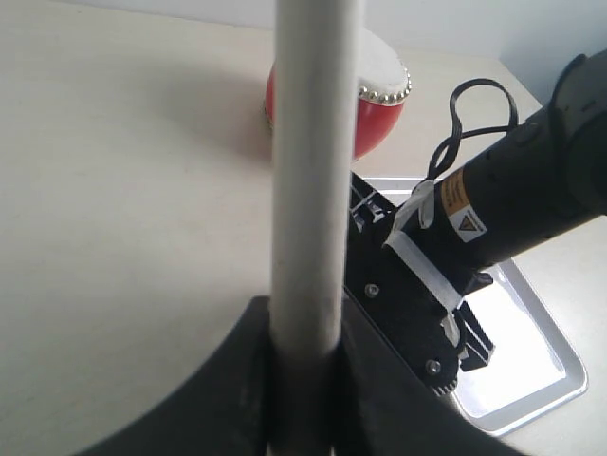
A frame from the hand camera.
Say the depth of pixel (108, 289).
Answer: 31.1 cm
How much farther from the viewer is pixel (540, 17) than pixel (101, 219)?
Answer: 56.9 cm
what depth is pixel (191, 47) at
Answer: 52.1 cm
Depth reading at pixel (152, 285)?
Answer: 32.7 cm
How far into the scene is pixel (113, 161), counting from the camera?
Answer: 37.6 cm
i need the depth for pixel (35, 146)
Answer: 35.2 cm
